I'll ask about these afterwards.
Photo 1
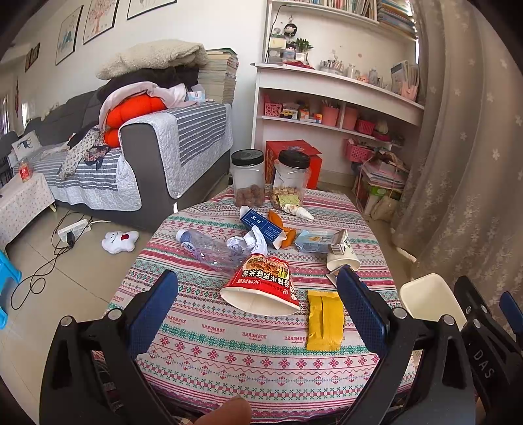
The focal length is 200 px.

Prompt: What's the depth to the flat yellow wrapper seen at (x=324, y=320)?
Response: 304 mm.

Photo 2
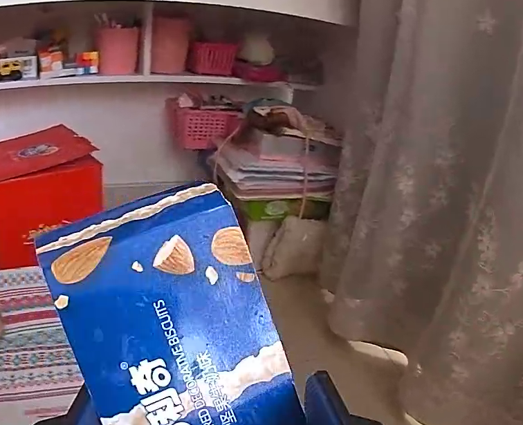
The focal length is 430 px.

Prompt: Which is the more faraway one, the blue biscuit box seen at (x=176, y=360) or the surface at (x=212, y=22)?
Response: The surface at (x=212, y=22).

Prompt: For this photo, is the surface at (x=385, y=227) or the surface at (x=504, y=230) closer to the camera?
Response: The surface at (x=504, y=230).

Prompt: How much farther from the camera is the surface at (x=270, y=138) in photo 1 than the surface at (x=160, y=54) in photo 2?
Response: 343 mm.

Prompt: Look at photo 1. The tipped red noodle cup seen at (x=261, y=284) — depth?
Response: 295 mm.

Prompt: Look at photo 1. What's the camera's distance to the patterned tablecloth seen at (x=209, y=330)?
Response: 295 mm.

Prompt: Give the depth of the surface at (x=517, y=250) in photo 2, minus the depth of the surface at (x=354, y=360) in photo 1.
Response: 237 mm.

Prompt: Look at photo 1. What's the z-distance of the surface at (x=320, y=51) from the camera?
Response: 917 mm.

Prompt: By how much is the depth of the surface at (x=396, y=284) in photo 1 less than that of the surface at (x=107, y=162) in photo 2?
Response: 510 mm.

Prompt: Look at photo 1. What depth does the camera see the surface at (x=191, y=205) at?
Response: 888 mm.

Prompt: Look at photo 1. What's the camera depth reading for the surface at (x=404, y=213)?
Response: 811 mm.

